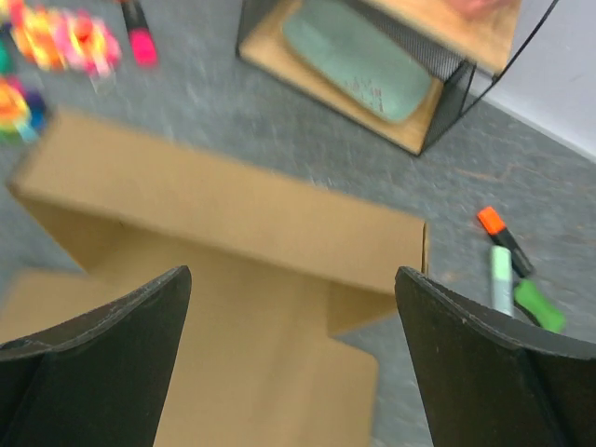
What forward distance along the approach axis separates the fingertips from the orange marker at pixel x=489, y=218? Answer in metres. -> 0.247 metres.
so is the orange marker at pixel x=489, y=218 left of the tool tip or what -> no
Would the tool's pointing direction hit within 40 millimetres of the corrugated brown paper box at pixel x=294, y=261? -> no
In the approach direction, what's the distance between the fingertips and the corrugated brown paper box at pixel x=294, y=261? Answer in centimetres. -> Around 5.1 centimetres to go.
